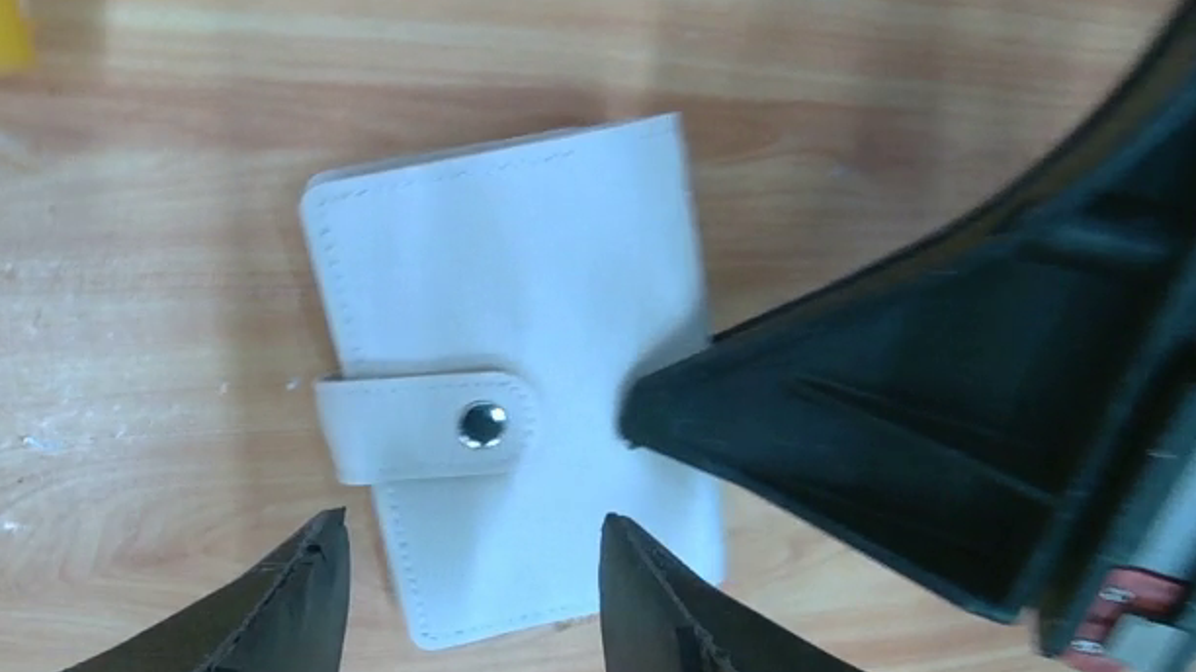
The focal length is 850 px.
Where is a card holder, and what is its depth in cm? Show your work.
Location: (503, 252)
Endpoints: (480, 145), (553, 622)
Apparent size = √((553 - 480)² + (622 - 145)²) = 483 px
Physical size ≈ 10.6 cm
Depth = focal length × physical size / apparent size = 850 × 10.6 / 483 = 18.7 cm
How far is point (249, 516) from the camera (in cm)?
18.8
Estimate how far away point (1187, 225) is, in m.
0.112
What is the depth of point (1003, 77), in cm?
21.3
